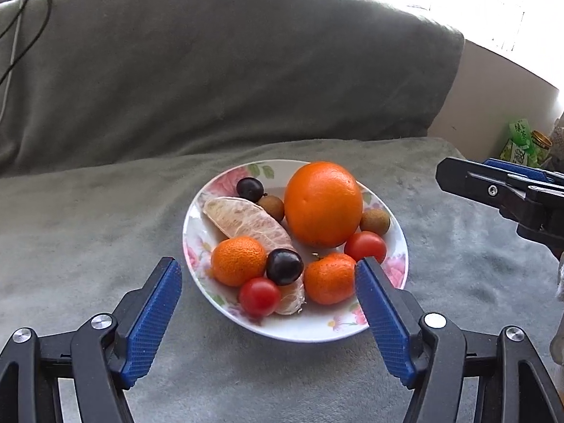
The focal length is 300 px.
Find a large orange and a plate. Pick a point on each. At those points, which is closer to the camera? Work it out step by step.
Large orange: pixel (323, 199), depth ≈ 21.8 cm
Plate: pixel (318, 323), depth ≈ 17.8 cm
Comparison: 17.8 < 21.8
Closer: plate
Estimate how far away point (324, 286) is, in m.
0.189
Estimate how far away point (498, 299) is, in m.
0.214
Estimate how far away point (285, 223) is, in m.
0.254
